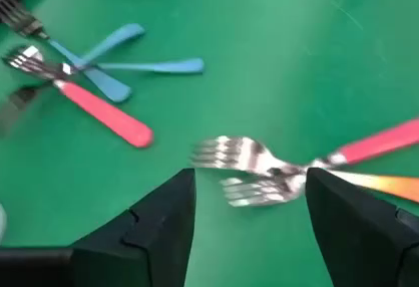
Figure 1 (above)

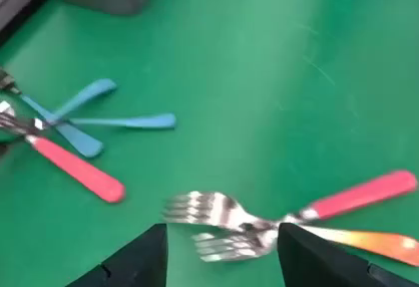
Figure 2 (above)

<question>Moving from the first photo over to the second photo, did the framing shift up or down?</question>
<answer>up</answer>
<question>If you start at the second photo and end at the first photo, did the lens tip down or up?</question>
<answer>down</answer>
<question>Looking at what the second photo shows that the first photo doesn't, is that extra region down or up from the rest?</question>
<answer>up</answer>
